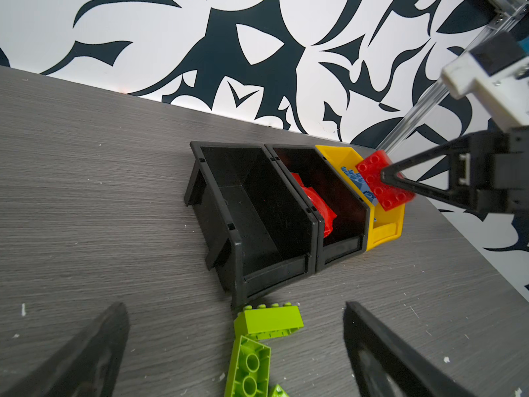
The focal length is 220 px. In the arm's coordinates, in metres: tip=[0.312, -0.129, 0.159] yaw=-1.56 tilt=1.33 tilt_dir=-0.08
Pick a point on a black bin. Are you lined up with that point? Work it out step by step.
Black bin: pixel (259, 224)
Where the gripper would land if it went straight down: (170, 388)
Error right in the image ≈ 0.096 m
Error up in the image ≈ 0.184 m
Image right, in the arm's axes = (cos(yaw), sin(yaw)) = (cos(-1.56), sin(-1.56)) = (0.011, -1.000)
Image up, in the arm's axes = (-sin(yaw), cos(yaw)) = (1.000, 0.011)
Move = error right * image right + error up * image up = 0.096 * (0.011, -1.000) + 0.184 * (1.000, 0.011) = (0.185, -0.094) m
New position = tip + move = (0.312, -0.129) + (0.185, -0.094) = (0.497, -0.223) m
Distance to move = sqrt(0.185^2 + (-0.094)^2) = 0.208 m
Lined up (within 0.02 m)? 0.208 >= 0.02, so no
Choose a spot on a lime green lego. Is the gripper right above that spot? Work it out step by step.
Lime green lego: pixel (263, 323)
Where the gripper would land if it went straight down: (170, 388)
Error right in the image ≈ 0.074 m
Error up in the image ≈ 0.043 m
Image right, in the arm's axes = (cos(yaw), sin(yaw)) = (cos(-1.56), sin(-1.56)) = (0.011, -1.000)
Image up, in the arm's axes = (-sin(yaw), cos(yaw)) = (1.000, 0.011)
Move = error right * image right + error up * image up = 0.074 * (0.011, -1.000) + 0.043 * (1.000, 0.011) = (0.044, -0.074) m
New position = tip + move = (0.312, -0.129) + (0.044, -0.074) = (0.356, -0.203) m
Distance to move = sqrt(0.044^2 + (-0.074)^2) = 0.086 m
Lined up (within 0.02 m)? 0.086 >= 0.02, so no
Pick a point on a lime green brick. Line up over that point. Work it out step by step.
Lime green brick: pixel (248, 376)
Where the gripper would land if it went straight down: (170, 388)
Error right in the image ≈ 0.061 m
Error up in the image ≈ 0.006 m
Image right, in the arm's axes = (cos(yaw), sin(yaw)) = (cos(-1.56), sin(-1.56)) = (0.011, -1.000)
Image up, in the arm's axes = (-sin(yaw), cos(yaw)) = (1.000, 0.011)
Move = error right * image right + error up * image up = 0.061 * (0.011, -1.000) + 0.006 * (1.000, 0.011) = (0.007, -0.061) m
New position = tip + move = (0.312, -0.129) + (0.007, -0.061) = (0.319, -0.190) m
Distance to move = sqrt(0.007^2 + (-0.061)^2) = 0.061 m
Lined up before moving (within 0.02 m)? 0.061 >= 0.02, so no
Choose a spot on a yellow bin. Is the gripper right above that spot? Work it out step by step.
Yellow bin: pixel (384, 230)
Where the gripper would land if it went straight down: (170, 388)
Error right in the image ≈ 0.314 m
Error up in the image ≈ 0.200 m
Image right, in the arm's axes = (cos(yaw), sin(yaw)) = (cos(-1.56), sin(-1.56)) = (0.011, -1.000)
Image up, in the arm's axes = (-sin(yaw), cos(yaw)) = (1.000, 0.011)
Move = error right * image right + error up * image up = 0.314 * (0.011, -1.000) + 0.200 * (1.000, 0.011) = (0.203, -0.312) m
New position = tip + move = (0.312, -0.129) + (0.203, -0.312) = (0.515, -0.441) m
Distance to move = sqrt(0.203^2 + (-0.312)^2) = 0.372 m
Lined up (within 0.02 m)? 0.372 >= 0.02, so no
